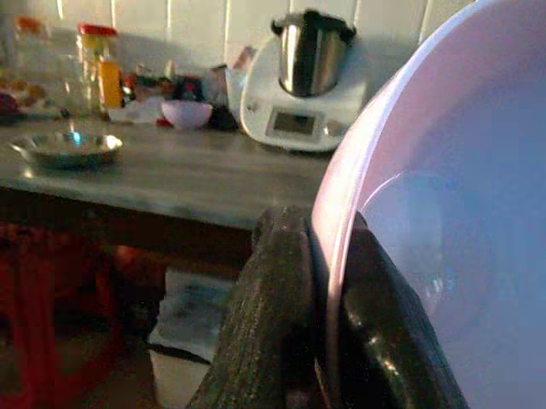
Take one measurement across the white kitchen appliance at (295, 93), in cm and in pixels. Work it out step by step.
Real span ~ 28.7 cm
Opposite edges: (243, 93), (366, 95)
Span in the image = sqrt((366 - 243)**2 + (95 - 93)**2) = 123 px
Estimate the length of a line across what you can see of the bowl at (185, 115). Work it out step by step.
Real span ~ 12.2 cm
Opposite edges: (164, 115), (211, 115)
Span in the image = 211 - 164 = 47 px
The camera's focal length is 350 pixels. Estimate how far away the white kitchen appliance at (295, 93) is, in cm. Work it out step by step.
Distance = focal length * real span / span in the image = 350 * 28.7 / 123 = 81.7 cm
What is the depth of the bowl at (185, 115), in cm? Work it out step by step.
Distance = focal length * real span / span in the image = 350 * 12.2 / 47 = 90.9 cm
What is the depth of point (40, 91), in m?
1.04
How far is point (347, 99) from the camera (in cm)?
80.2
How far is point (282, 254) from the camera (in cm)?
6.7
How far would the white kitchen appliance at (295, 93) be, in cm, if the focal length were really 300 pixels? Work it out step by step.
Distance = focal length * real span / span in the image = 300 * 28.7 / 123 = 70.0 cm
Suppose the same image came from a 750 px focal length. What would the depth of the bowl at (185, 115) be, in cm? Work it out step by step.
Distance = focal length * real span / span in the image = 750 * 12.2 / 47 = 194.7 cm
